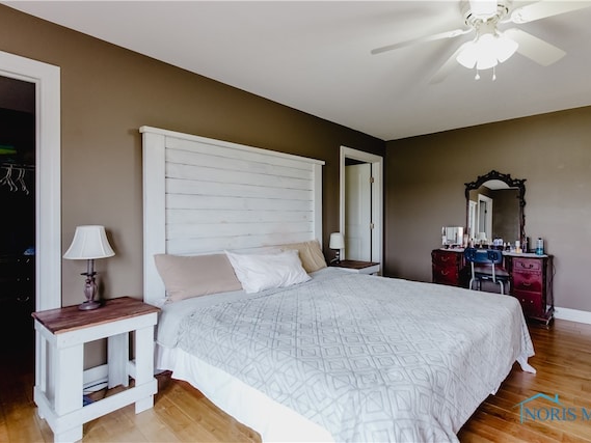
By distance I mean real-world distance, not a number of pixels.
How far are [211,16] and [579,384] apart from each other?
11.6 feet

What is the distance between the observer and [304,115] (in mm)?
3999

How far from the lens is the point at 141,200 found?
8.45 feet

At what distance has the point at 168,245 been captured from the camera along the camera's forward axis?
105 inches

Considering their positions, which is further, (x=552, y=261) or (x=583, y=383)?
(x=552, y=261)

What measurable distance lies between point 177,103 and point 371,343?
242 centimetres

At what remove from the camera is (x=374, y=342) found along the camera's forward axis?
1615 millimetres

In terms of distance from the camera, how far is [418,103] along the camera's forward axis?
3.63m

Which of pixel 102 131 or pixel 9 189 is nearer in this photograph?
pixel 102 131

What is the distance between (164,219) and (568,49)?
131 inches

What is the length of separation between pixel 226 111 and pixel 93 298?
1.97 m

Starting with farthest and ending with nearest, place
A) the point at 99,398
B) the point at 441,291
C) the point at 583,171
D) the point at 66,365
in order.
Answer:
the point at 583,171, the point at 441,291, the point at 99,398, the point at 66,365

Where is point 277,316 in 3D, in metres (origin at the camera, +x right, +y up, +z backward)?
(-0.11, -0.58, -2.03)

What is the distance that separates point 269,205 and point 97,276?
167cm

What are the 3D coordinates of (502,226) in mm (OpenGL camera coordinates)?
(2692, -67, -4321)

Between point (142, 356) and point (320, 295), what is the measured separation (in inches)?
49.9

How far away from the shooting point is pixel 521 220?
417 cm

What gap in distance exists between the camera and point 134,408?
6.87ft

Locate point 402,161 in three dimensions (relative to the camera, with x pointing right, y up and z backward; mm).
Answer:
(1701, 957, -5283)

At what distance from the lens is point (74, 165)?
7.43 ft

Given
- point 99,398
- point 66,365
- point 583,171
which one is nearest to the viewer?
point 66,365

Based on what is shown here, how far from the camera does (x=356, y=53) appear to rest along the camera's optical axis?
2552 mm
